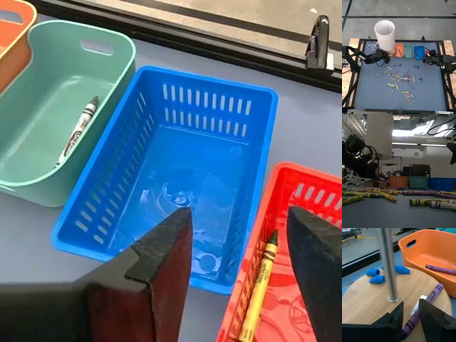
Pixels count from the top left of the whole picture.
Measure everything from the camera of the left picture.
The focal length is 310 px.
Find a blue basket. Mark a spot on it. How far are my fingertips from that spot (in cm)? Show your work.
Where the fingertips would meet: at (244, 223), depth ~ 10.9 cm
Blue basket: at (172, 181), depth ~ 25.7 cm
Forward = object depth - fingertip depth = 25.7 - 10.9 = 14.8 cm
Right of the fingertips ~ -4.5 cm
Down from the fingertips ~ -1.0 cm
Total distance = sqrt(forward**2 + right**2 + down**2) = sqrt(14.8**2 + (-4.5)**2 + (-1.0)**2) = 15.5 cm
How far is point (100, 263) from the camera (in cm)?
22.4
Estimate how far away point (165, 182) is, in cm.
25.6
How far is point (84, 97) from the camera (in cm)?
30.0
